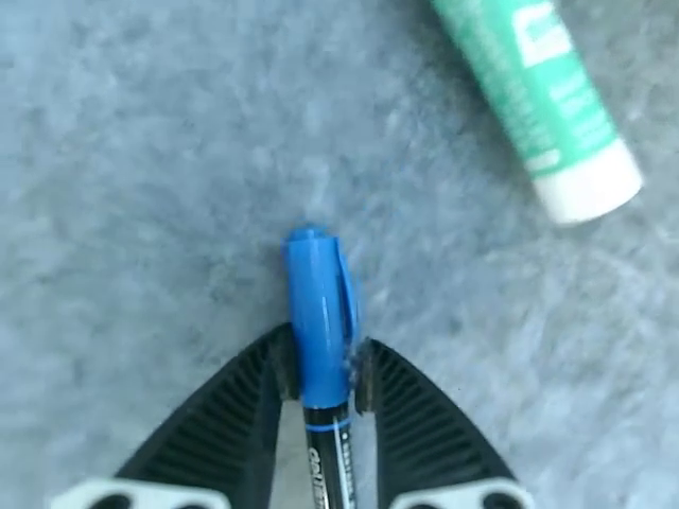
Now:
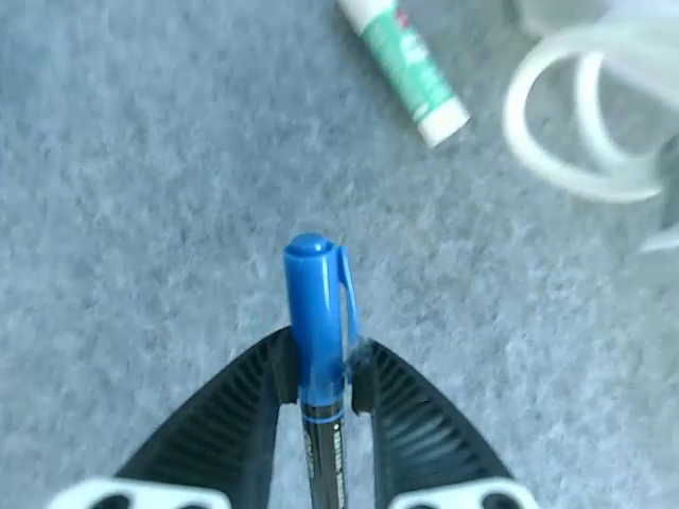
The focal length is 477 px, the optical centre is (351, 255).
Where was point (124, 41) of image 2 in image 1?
out of view
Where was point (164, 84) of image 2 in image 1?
[23, 89]
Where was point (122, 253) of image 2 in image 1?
out of view
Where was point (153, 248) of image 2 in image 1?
[24, 396]
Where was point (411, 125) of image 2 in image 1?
[516, 172]
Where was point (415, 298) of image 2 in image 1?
hidden
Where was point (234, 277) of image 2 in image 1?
hidden
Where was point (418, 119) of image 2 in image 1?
[537, 171]
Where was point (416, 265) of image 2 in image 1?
[493, 426]
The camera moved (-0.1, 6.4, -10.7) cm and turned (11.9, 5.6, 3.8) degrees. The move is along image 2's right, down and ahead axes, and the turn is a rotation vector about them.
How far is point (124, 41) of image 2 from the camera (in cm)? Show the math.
Same point in image 1: out of view, so can't triangulate
Estimated depth ~ 20.3 cm
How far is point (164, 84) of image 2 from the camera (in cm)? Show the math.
Same point in image 1: (23, 89)
Lens distortion: small
Corrected for the turn = (23, 89) rotated by (-11.9, -5.6, -3.8) degrees = (-41, 210)
Parallax in x = -41 - 164 = -205 px
Pixels from centre = -41 - 351 = -392 px
Depth = (focal length * move right - pixels from centre * move ahead) / parallax = (477 * (-0.1) - (-392) * (-10.7)) / (-205) = (-47.7 - 4194.4) / (-205) = -4242.1 / (-205) = 20.7 cm
